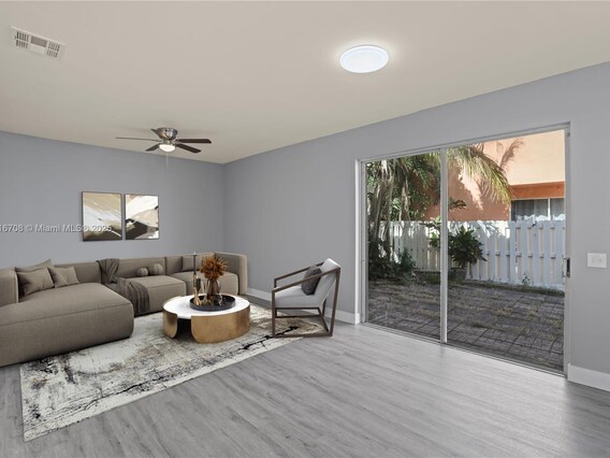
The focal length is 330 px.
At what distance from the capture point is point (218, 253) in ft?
21.1

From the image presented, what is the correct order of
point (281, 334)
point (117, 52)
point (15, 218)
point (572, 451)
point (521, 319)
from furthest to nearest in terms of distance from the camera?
point (15, 218), point (281, 334), point (521, 319), point (117, 52), point (572, 451)

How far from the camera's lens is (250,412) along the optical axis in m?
2.39

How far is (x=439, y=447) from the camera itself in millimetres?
1968

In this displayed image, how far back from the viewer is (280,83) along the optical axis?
3.07 metres

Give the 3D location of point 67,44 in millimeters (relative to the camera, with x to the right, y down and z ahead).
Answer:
(-1711, -1330, 2468)

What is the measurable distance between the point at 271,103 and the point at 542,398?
3621mm

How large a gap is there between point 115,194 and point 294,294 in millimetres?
3768

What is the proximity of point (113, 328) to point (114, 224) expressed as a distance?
8.56 ft

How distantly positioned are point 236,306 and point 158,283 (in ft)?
5.67

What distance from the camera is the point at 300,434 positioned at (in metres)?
2.14

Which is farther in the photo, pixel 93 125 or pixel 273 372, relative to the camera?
pixel 93 125

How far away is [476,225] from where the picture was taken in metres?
3.55

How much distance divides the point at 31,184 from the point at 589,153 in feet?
22.2

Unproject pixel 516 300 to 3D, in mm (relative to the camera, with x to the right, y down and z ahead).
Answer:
(2172, 733, 3322)

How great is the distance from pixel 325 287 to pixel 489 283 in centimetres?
181

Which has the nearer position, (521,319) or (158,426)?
(158,426)

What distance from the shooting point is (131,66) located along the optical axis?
2.78 meters

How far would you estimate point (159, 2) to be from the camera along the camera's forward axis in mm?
1972

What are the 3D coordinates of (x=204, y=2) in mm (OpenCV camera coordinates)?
(-584, -1325, 1970)

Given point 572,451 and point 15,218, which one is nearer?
point 572,451

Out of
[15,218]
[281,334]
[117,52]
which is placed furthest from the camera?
[15,218]

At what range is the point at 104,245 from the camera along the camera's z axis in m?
5.65
